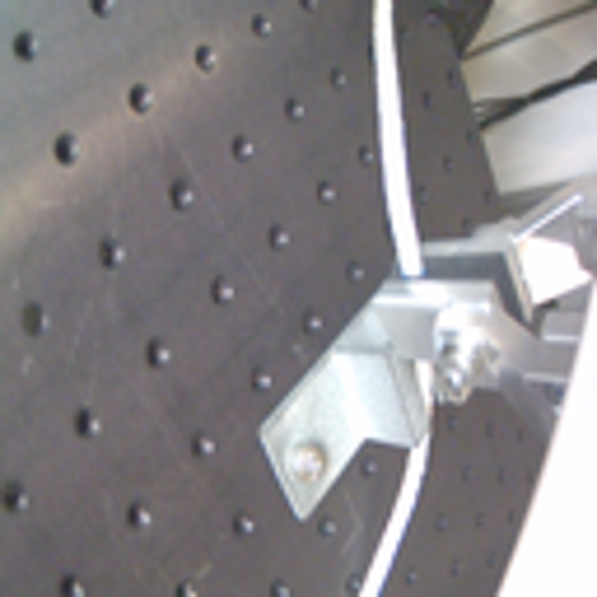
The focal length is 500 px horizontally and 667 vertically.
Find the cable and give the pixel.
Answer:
(394, 165)

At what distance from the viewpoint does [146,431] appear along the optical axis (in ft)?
0.437

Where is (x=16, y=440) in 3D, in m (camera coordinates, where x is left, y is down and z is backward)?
(0.071, 0.026, -0.112)

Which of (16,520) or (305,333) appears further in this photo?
(305,333)

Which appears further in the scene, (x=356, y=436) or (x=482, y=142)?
(x=482, y=142)

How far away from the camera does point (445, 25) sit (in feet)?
0.730

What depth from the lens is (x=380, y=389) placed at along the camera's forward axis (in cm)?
15.9

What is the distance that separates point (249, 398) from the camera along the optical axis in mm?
154

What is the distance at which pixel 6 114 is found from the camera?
0.111m

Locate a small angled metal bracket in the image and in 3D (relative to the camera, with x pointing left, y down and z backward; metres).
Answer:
[356,403], at (-0.022, 0.027, -0.173)

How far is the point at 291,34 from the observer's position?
16.7cm

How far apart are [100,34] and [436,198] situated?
14.8cm

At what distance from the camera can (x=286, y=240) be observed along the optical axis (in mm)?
163

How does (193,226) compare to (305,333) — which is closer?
(193,226)

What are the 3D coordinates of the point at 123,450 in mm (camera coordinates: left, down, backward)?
(47, 30, -129)

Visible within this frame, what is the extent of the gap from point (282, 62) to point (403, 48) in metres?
0.068

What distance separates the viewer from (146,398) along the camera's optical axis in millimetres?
134

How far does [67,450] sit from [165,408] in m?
0.029

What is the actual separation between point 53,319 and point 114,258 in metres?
0.022
